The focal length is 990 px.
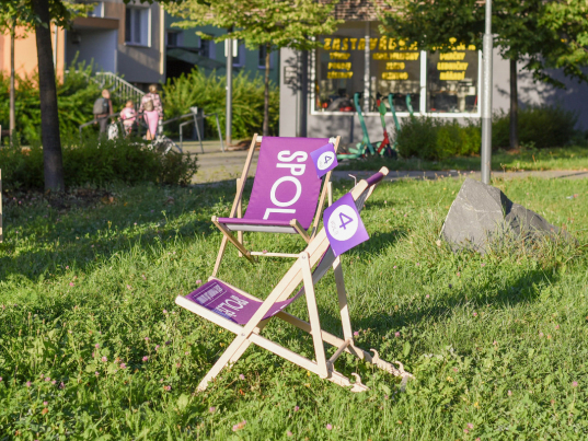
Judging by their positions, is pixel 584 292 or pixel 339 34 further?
pixel 339 34

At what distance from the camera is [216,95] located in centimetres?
3164

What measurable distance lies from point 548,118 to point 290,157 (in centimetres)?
1576

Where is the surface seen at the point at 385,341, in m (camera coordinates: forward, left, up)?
(5.02, -0.47, -0.62)

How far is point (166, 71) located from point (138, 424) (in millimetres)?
40834

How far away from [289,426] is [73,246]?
4.25m

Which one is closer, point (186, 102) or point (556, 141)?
point (556, 141)

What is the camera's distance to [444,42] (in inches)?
767

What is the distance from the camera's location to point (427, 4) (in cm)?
1929

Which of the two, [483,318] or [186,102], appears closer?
[483,318]

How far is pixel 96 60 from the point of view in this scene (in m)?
35.9

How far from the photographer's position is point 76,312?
529 centimetres

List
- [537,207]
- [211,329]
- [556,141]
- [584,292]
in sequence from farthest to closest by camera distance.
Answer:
[556,141]
[537,207]
[584,292]
[211,329]

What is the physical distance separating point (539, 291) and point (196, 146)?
20.7m

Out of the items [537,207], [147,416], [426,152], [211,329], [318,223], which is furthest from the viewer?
[426,152]

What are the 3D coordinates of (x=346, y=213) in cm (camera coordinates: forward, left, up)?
(409, -22, 3)

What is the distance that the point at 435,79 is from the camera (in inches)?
971

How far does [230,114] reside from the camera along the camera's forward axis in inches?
1023

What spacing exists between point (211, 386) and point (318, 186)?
3404 millimetres

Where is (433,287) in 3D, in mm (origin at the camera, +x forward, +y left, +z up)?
(6327, -894, -428)

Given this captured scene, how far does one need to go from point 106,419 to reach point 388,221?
17.5 feet

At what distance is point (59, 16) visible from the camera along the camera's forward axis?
11832 mm

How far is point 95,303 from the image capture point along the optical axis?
559 centimetres
